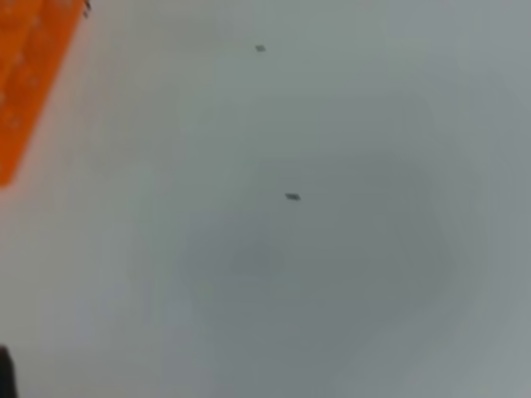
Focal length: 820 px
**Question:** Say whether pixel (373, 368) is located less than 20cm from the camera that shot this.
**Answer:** no

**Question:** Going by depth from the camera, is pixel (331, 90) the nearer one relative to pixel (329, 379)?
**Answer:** no

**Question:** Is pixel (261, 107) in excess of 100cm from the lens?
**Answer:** no

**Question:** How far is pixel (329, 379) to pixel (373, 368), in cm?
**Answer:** 2.3cm

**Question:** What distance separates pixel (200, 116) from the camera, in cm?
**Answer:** 51.6cm

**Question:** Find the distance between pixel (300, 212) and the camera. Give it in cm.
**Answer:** 46.4cm

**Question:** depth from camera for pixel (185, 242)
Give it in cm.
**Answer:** 45.6cm

